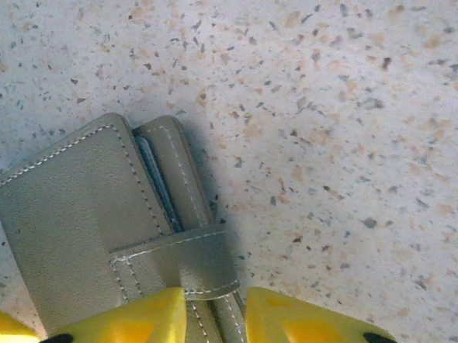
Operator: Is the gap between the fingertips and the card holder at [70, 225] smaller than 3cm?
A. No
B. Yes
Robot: A
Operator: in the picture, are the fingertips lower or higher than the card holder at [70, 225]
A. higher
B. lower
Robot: B
